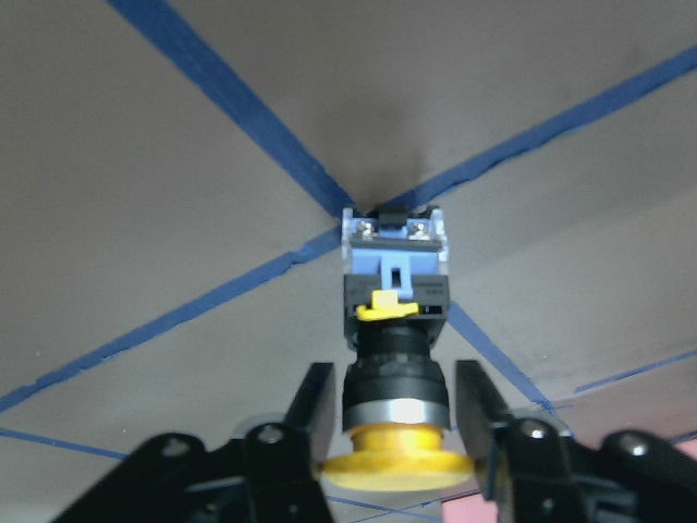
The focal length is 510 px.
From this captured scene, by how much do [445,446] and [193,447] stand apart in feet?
1.094

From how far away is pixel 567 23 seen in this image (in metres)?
0.125

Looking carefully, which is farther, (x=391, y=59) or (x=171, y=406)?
(x=171, y=406)

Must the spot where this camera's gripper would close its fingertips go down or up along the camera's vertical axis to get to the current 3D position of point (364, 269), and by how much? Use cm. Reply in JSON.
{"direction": "up", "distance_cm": 3.6}

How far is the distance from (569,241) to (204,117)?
0.143 metres

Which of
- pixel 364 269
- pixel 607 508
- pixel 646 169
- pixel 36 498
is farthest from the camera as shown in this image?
pixel 36 498

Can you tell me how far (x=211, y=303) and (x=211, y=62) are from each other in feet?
0.346

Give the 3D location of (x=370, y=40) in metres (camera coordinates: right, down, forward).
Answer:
(0.003, -0.052, 0.122)

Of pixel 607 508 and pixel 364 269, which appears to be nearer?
pixel 607 508

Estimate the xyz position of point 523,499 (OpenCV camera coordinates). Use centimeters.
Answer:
(2.6, 3.8, 8.0)

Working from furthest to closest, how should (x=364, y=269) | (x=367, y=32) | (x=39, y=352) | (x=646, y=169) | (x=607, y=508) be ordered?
(x=39, y=352)
(x=646, y=169)
(x=364, y=269)
(x=367, y=32)
(x=607, y=508)

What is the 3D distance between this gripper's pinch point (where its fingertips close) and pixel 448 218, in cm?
6.0

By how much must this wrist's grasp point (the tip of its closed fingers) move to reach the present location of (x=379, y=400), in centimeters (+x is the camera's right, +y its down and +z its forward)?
(-0.6, -0.3, -3.1)

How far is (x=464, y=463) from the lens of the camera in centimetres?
12.7

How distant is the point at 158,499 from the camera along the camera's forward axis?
90 mm

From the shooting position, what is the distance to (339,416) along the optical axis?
319mm

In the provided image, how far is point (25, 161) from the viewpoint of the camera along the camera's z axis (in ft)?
0.448

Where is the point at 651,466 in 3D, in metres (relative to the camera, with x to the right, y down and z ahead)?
(0.055, 0.039, 0.095)

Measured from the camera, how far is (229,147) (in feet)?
0.465

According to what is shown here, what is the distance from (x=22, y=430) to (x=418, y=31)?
289 mm

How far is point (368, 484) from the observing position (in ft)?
0.437

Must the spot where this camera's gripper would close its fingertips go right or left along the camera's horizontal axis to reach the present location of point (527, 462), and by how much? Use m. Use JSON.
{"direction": "right", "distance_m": 0.020}

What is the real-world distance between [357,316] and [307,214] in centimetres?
4.5

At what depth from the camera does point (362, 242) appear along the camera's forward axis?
148 mm

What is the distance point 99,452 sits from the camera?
316 millimetres

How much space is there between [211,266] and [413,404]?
93 millimetres

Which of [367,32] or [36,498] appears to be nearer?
[367,32]
